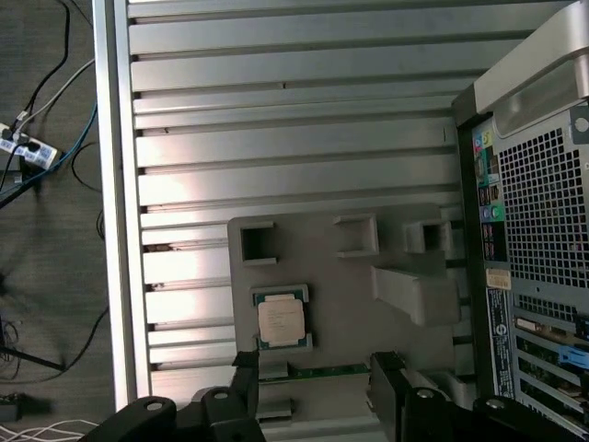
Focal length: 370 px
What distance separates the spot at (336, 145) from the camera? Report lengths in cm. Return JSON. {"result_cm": 37.7}
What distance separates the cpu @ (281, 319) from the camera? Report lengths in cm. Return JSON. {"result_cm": 34.7}
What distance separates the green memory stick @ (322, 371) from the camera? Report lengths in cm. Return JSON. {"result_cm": 35.6}
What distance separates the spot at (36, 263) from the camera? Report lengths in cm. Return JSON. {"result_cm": 117.1}
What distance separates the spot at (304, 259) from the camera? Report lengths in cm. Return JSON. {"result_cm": 36.5}
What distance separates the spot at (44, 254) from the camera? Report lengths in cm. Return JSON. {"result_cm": 117.3}
